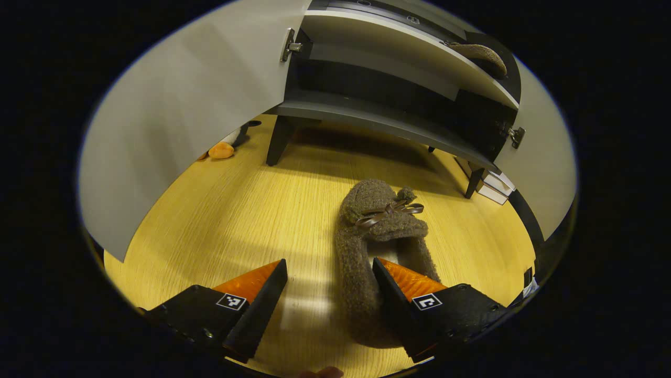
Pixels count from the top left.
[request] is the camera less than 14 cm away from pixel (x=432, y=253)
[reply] No
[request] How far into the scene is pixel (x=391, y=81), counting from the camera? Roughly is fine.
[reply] About 36 cm
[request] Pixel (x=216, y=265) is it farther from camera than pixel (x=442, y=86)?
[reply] No
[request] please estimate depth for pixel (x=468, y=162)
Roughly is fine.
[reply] About 30 cm
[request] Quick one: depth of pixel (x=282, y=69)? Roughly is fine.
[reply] About 16 cm
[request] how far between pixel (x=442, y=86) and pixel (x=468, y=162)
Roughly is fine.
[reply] About 29 cm
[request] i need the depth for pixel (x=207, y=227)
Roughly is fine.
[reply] About 17 cm
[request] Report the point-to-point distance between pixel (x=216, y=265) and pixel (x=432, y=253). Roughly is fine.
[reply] About 28 cm
